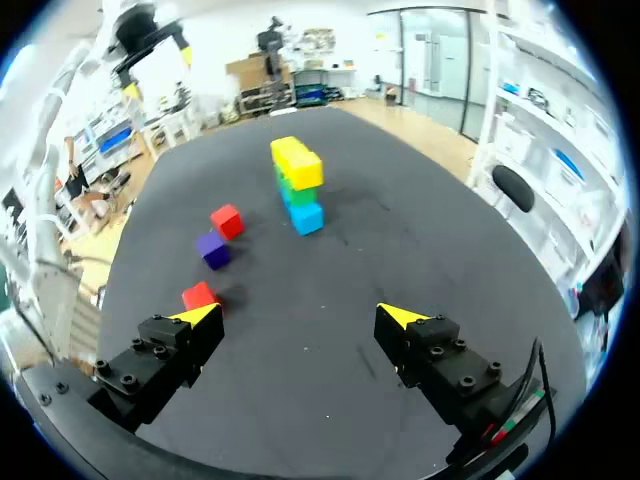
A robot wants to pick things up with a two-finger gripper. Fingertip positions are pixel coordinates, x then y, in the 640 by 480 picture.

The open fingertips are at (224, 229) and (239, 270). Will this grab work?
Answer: No

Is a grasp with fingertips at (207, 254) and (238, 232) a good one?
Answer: No

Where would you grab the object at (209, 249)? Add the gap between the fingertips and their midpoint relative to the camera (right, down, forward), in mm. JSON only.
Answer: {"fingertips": [[199, 264], [233, 244]], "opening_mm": 51, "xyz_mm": [-111, 26, 244]}

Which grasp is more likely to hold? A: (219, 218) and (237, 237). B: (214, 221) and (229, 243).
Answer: A

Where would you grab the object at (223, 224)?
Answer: [[213, 237], [244, 216]]

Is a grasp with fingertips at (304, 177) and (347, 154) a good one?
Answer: No

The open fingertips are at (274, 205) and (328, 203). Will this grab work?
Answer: No

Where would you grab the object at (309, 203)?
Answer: [[269, 192], [322, 162]]

